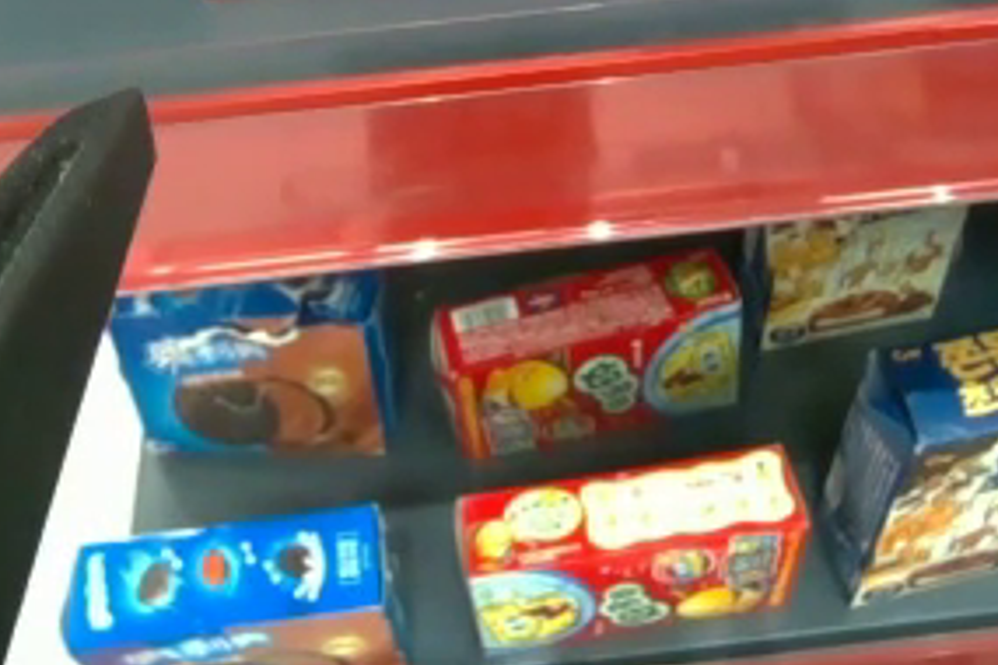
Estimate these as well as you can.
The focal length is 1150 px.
Input: What's the camera depth reading for the waffle box @ <639, 547>?
(1) 80.7 centimetres (2) 47.8 centimetres (3) 136.1 centimetres (4) 229.6 centimetres
Output: 2
Input: How long is the waffle box @ <639, 547> in actual size?
(1) 3.8 centimetres (2) 14.4 centimetres (3) 7.4 centimetres
Output: 2
